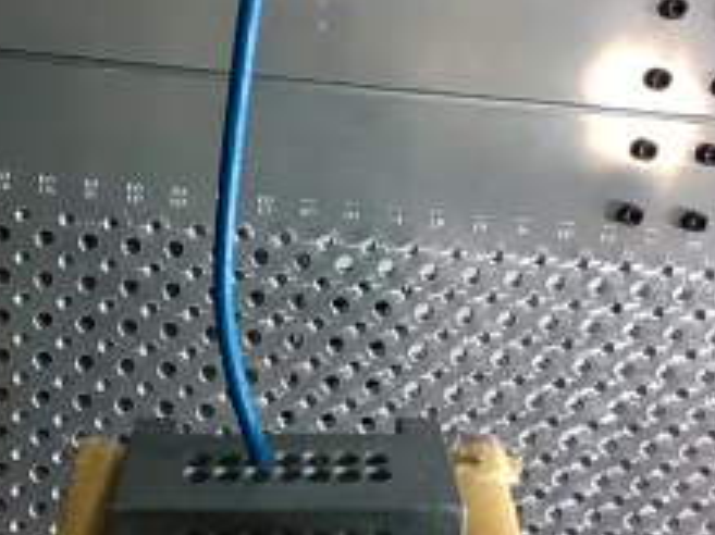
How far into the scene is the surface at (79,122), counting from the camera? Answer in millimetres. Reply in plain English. The distance between the lens and the surface at (79,122) is 434 millimeters.
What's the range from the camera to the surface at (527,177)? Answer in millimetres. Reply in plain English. The distance from the camera to the surface at (527,177) is 458 millimeters.
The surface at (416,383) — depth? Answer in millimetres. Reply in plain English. The surface at (416,383) is at a depth of 480 millimeters.
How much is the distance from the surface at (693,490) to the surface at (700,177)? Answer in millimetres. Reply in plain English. The distance of the surface at (693,490) from the surface at (700,177) is about 159 millimeters.
